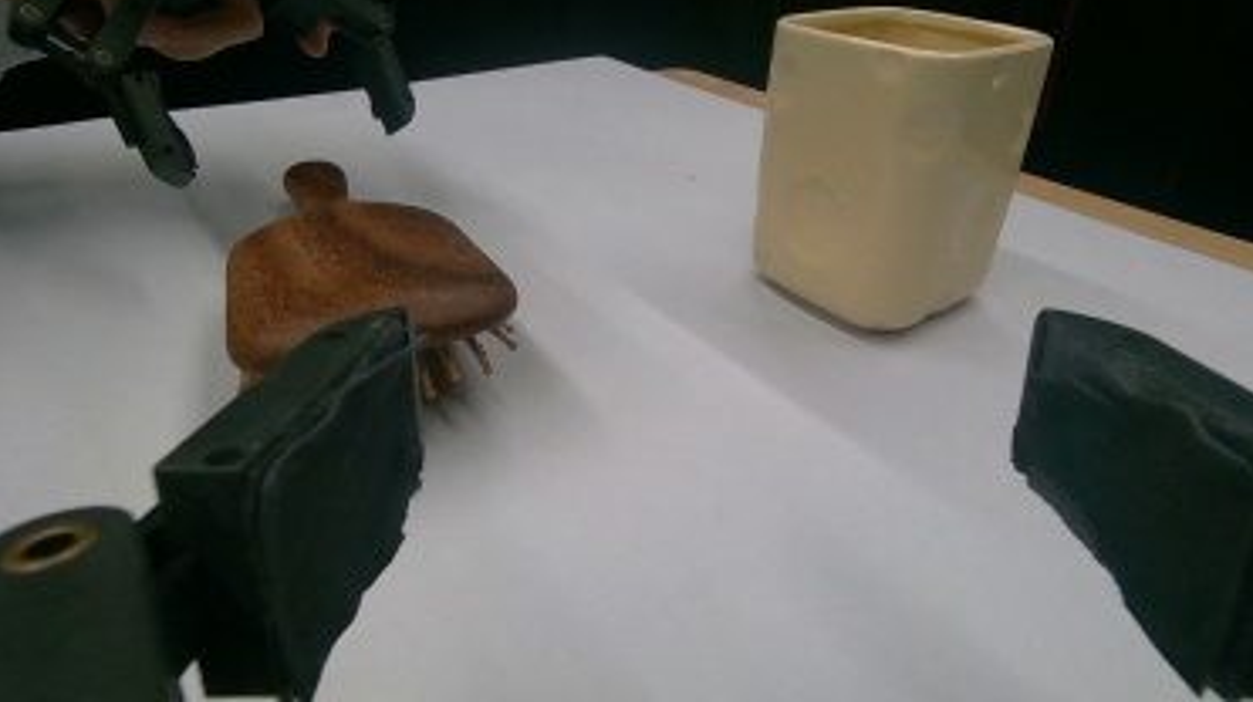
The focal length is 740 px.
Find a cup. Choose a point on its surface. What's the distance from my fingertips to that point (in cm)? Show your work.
Where the fingertips would meet: pixel (712, 339), depth ≈ 11.2 cm
Cup: pixel (906, 86), depth ≈ 23.7 cm
Ahead = object depth − fingertip depth = 23.7 − 11.2 = 12.5 cm
Right of the fingertips ≈ 7.3 cm
Down from the fingertips ≈ -7.5 cm
Straight-line distance = √(ahead² + right² + down²) = √(12.5² + 7.3² + (-7.5)²) = 16.3 cm
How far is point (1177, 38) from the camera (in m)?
1.397
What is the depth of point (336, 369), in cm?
7.6
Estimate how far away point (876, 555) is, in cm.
19.7
